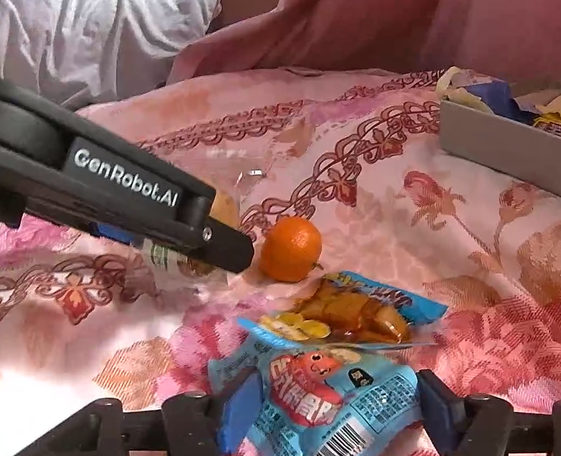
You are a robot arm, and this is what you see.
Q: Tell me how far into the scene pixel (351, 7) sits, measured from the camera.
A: The camera is 0.556 meters from pixel (351, 7).
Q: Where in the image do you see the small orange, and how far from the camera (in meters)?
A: (291, 249), 0.215 meters
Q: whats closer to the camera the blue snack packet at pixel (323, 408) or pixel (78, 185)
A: Going with pixel (78, 185).
